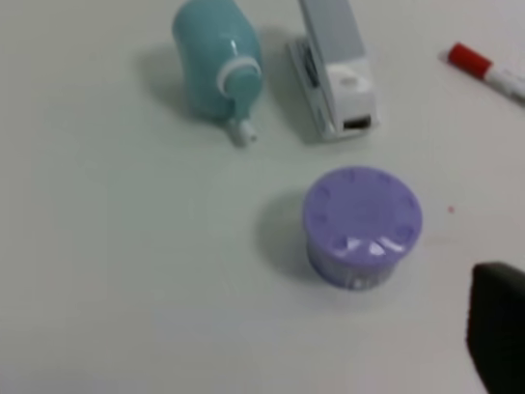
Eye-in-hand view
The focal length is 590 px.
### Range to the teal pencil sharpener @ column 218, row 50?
43.6 centimetres

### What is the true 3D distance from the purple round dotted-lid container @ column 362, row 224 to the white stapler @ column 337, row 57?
14.3 centimetres

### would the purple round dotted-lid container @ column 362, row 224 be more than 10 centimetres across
no

